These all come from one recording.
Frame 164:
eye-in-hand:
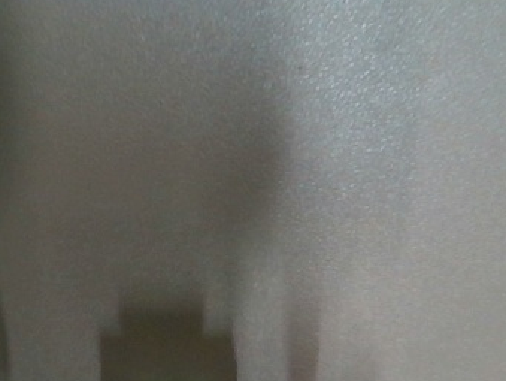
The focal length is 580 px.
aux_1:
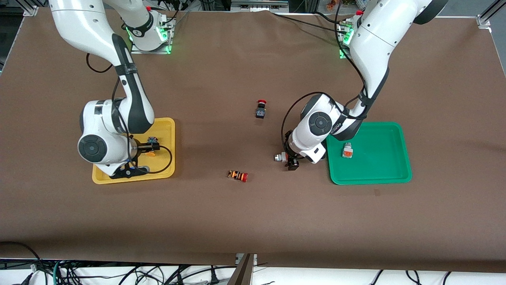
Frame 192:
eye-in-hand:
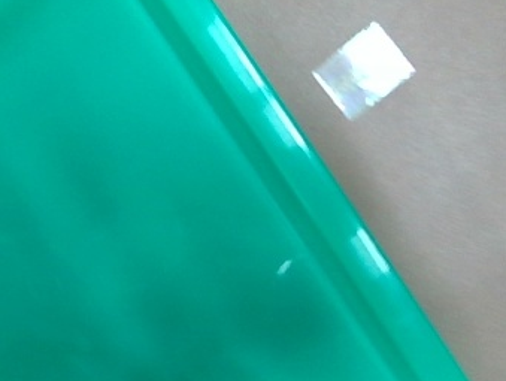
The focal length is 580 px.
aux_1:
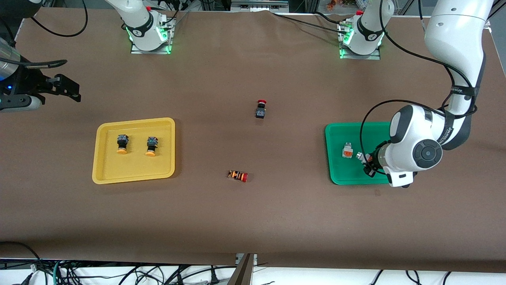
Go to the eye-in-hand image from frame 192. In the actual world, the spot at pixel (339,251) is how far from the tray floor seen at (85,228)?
Roughly 11.0 cm
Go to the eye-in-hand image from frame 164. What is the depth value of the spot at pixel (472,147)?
Roughly 15.1 cm
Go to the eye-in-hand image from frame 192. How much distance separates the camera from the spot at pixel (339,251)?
Roughly 20.5 cm
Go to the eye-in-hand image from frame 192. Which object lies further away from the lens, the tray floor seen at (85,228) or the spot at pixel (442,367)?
The tray floor seen at (85,228)
